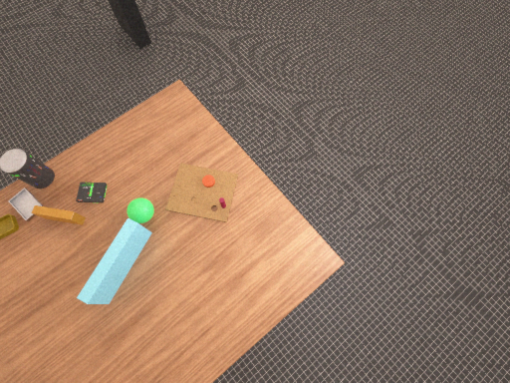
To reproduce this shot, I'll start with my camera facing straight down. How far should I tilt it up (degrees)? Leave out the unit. 20
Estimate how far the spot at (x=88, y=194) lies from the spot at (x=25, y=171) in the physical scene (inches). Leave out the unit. 6.0
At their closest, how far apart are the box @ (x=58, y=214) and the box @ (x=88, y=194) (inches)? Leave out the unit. 1.5
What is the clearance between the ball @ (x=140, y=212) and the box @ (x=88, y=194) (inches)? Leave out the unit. 3.6
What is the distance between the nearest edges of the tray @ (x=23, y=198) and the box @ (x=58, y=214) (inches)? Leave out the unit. 0.6
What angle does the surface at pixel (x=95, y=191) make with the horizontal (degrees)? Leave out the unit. 0
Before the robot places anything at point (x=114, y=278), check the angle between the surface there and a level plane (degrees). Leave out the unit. 90
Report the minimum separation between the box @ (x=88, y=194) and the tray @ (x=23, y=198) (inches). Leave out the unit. 3.6
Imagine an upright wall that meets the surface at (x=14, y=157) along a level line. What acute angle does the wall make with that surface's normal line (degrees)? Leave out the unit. 0
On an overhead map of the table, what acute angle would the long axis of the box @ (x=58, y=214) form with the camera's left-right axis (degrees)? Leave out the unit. 10
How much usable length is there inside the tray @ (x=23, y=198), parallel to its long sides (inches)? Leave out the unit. 3.1
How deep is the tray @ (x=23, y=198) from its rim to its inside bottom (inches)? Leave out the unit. 0.3
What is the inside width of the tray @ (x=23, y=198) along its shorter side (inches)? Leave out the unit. 1.9
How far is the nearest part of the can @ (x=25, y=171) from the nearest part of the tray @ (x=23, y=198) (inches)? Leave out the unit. 0.7
